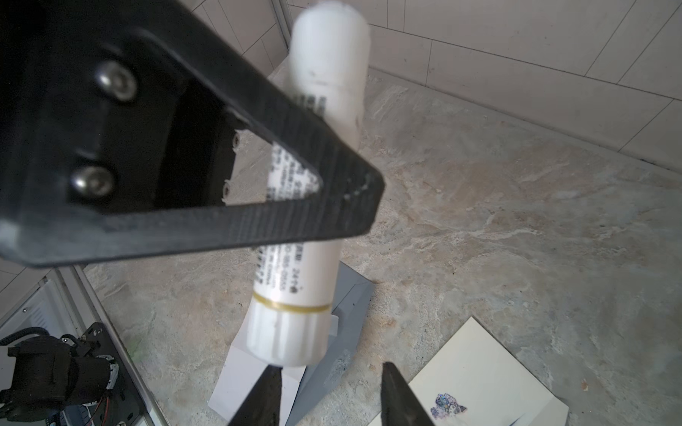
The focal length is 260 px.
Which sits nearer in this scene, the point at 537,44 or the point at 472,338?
the point at 472,338

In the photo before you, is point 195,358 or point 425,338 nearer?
point 425,338

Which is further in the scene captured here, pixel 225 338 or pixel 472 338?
pixel 225 338

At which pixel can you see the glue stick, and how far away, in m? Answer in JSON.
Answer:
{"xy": [300, 271], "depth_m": 0.067}

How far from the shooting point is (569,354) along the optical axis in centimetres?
31.5

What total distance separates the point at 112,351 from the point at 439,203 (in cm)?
60.9

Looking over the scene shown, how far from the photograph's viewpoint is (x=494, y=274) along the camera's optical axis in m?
0.37

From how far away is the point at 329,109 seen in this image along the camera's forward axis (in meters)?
0.07

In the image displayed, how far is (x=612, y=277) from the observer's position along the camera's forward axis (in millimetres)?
346

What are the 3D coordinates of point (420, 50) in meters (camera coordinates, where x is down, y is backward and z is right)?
(-0.294, -0.533, 0.152)

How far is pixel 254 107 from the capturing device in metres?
0.06

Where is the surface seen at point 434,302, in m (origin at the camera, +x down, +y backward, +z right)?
(0.121, -0.366, 0.132)

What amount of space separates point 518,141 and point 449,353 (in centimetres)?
34.6

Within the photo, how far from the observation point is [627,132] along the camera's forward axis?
420mm

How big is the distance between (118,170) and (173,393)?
1.521 feet

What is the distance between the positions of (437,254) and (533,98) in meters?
0.30

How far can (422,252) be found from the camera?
15.78 inches

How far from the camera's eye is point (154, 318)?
0.43 meters
